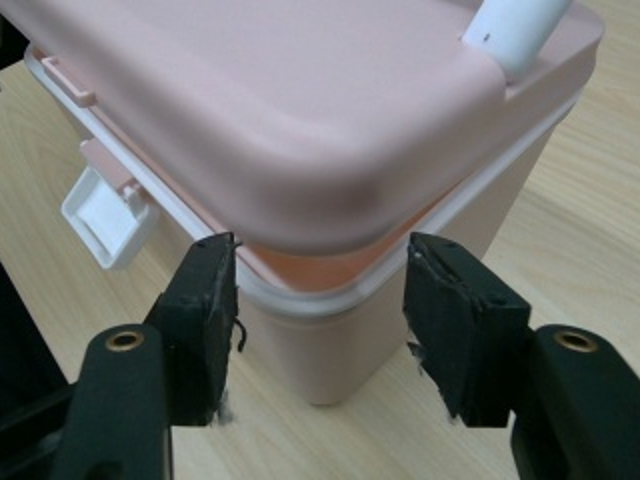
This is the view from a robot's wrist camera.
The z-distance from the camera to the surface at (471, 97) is 12.2 cm.
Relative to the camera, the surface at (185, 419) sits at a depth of 7.4 cm.
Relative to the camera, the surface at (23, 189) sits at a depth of 32.8 cm.
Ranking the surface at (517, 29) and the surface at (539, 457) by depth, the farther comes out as the surface at (517, 29).
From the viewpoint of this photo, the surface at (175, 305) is 6.9 cm away.
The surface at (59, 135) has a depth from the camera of 36.3 cm.
